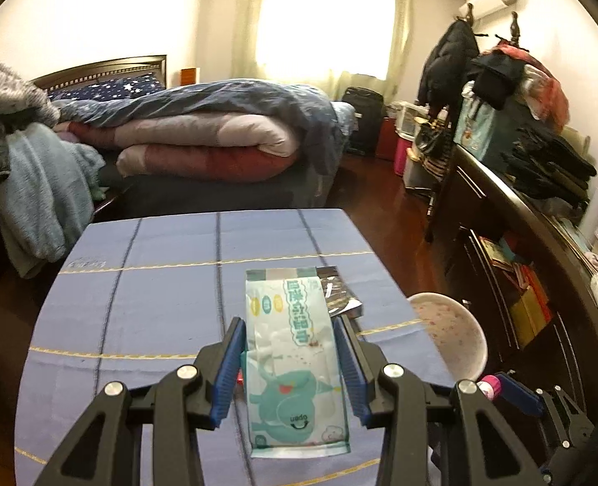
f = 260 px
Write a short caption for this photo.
A two-jawed gripper holds a pale packet with a teal cartoon design over a blue table in a bedroom.
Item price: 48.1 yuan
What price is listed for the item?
48.1 yuan
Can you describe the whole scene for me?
This is a bedroom with a bed piled with bedding at the back left and a bright, curtained window behind it. In front, dark gripper jaws hold a light packet over a table with a blue, line-patterned covering. On the right are a dark wooden cabinet with an open drawer and a rack hung with clothes.
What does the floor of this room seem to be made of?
The floor seems to be made of dark, reddish-brown wood.
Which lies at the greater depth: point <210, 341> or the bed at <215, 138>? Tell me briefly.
The bed at <215, 138>, it's more distant.
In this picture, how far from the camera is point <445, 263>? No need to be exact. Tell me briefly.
113 cm from the camera.
